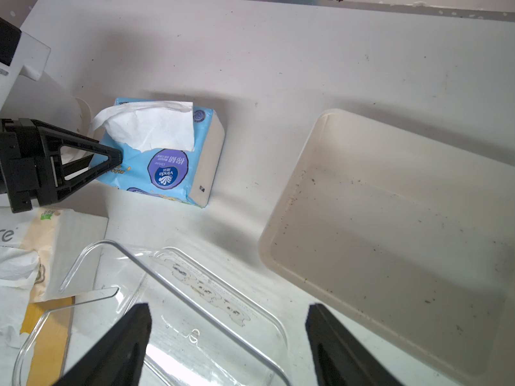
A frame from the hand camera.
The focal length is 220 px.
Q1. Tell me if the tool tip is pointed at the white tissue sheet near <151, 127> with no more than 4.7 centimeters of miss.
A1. no

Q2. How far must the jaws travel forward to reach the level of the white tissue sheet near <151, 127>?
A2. 0.171 meters

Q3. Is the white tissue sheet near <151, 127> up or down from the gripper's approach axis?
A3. up

